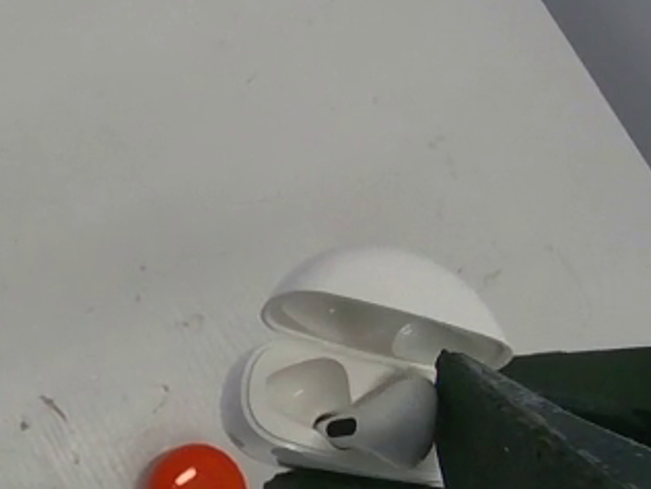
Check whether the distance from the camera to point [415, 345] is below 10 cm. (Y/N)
N
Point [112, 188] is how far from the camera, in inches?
16.4 in
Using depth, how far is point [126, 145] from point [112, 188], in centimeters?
2.8 cm
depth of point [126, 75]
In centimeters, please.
44.4 cm
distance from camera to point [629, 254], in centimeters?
60.7 cm
